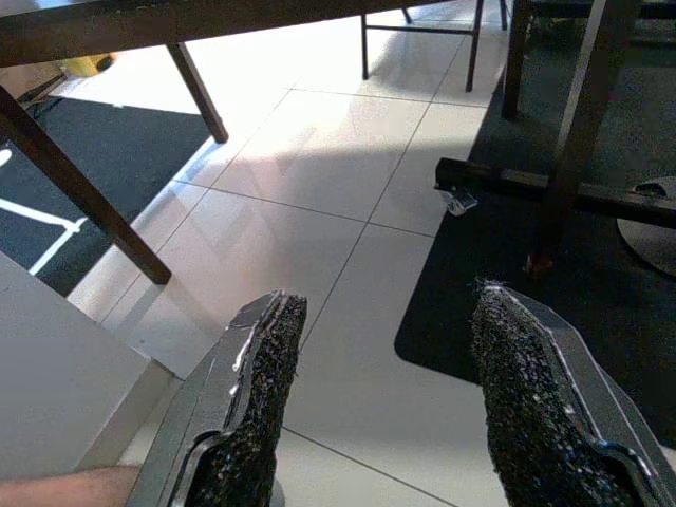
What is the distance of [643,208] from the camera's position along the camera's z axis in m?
0.83

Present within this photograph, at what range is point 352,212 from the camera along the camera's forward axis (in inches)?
43.55

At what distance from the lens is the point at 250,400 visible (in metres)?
0.07

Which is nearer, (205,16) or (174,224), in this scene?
(205,16)

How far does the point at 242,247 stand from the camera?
110.2cm

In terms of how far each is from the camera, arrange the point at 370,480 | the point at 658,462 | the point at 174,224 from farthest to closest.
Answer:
the point at 174,224 → the point at 370,480 → the point at 658,462

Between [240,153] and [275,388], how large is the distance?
1.32 meters

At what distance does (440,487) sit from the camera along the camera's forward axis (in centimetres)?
71.4

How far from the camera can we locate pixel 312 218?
1121 millimetres

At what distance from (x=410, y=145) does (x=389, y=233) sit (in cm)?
31.8

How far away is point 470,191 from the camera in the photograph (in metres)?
1.04

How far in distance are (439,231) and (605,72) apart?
1.694 ft

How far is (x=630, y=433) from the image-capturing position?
62mm

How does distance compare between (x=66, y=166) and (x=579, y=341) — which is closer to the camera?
(x=579, y=341)

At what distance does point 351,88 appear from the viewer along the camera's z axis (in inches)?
55.99

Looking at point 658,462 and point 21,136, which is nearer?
point 658,462

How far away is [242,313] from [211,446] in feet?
0.13

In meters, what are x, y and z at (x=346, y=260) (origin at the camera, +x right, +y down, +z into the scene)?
(0.002, 0.013, 1.022)

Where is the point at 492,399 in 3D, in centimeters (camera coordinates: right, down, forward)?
(3.1, 3.1, 9.1)

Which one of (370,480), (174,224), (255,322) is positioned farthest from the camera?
(174,224)

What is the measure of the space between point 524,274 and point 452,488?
452 mm

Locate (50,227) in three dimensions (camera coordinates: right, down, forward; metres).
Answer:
(-0.902, -0.084, 1.277)

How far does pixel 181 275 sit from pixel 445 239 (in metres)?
0.67
